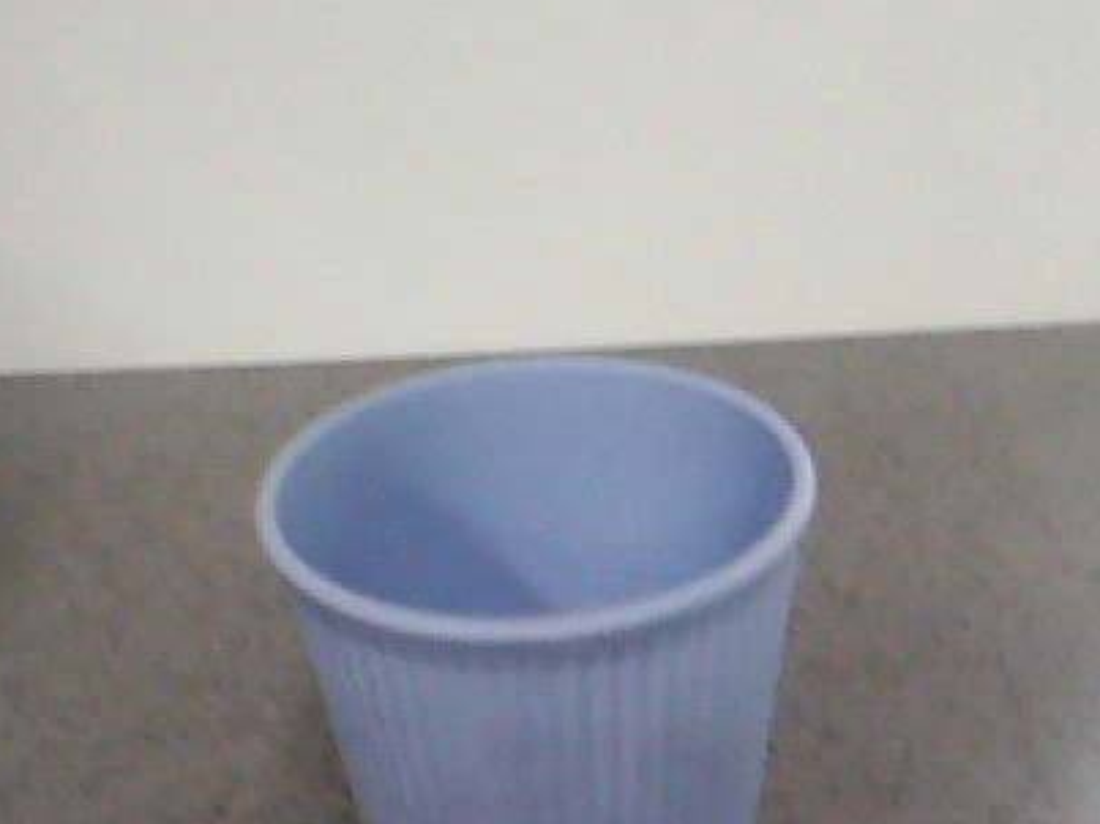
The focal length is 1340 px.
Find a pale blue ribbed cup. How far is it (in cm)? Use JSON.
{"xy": [533, 555], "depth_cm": 24.7}
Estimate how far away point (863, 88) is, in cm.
45.4
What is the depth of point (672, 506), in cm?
22.9
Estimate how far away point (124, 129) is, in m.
0.472
